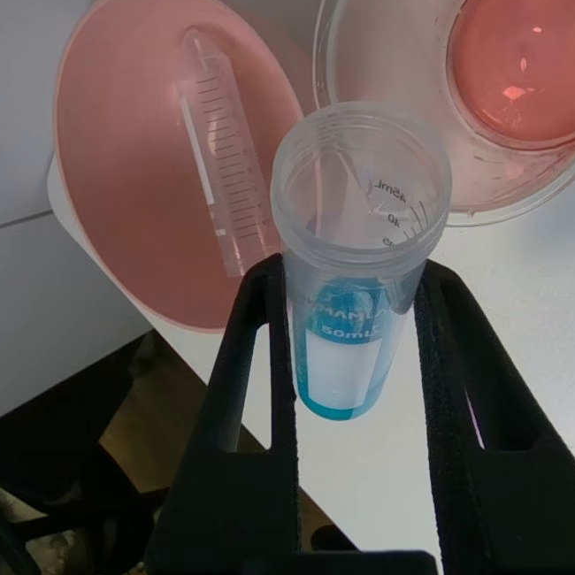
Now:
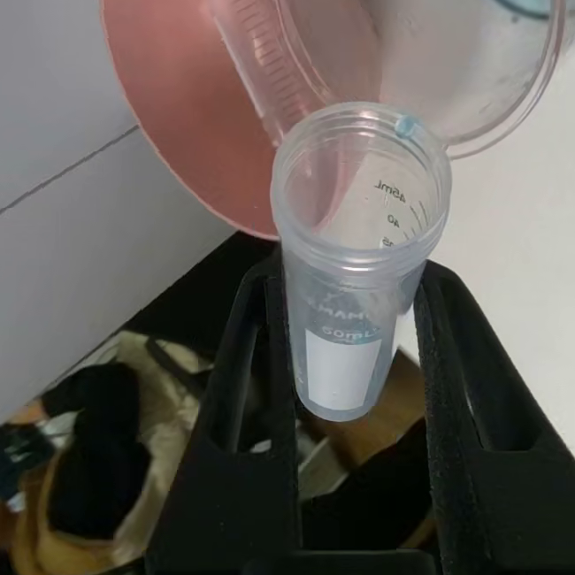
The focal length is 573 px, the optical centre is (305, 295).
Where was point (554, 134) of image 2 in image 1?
[504, 250]
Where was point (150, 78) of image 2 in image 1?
[99, 144]
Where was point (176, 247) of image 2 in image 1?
[44, 359]
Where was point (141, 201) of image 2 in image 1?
[23, 296]
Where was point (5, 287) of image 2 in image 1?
out of view
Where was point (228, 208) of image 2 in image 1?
[160, 290]
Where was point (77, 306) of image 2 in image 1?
out of view
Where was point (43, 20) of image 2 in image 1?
out of view
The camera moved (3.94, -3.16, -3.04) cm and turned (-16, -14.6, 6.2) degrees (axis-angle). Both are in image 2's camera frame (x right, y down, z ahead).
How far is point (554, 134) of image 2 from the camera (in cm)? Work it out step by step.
Match in image 1: (504, 250)
Lens distortion: small
Corrected for the turn = (504, 250) rotated by (16, 14.6, -6.2) degrees = (695, 25)
Disparity in x = 695 − 554 = 141 px
Pixels from centre = 695 − 305 = 390 px
Depth = (focal length × move right − pixels from centre × move ahead) / disparity = (573 × 3.94 − 390 × (-3.04)) / 141 = (2257.62 − (-1185.6)) / 141 = 3443.22 / 141 = 24.4 cm
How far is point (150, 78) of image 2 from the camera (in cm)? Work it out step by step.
Match in image 1: (99, 144)
Lens distortion: small
Corrected for the turn = (99, 144) rotated by (16, 14.6, -6.2) degrees = (215, -12)
Disparity in y = -12 − 78 = -90 px
Pixels from centre = -12 − 295 = -307 px
Depth = (focal length × move down − pixels from centre × move ahead) / disparity = (573 × (-3.16) − (-307) × (-3.04)) / (-90) = (-1810.68 − 933.28) / (-90) = -2743.96 / (-90) = 30.5 cm
